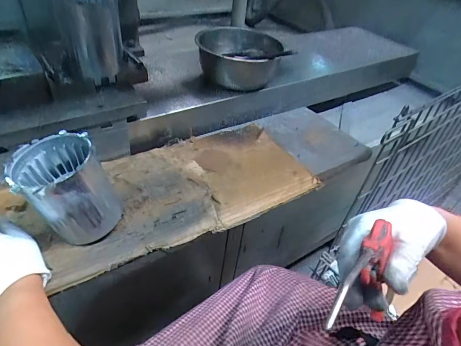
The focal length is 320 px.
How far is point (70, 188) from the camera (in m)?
0.36
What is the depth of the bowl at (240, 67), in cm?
70.4
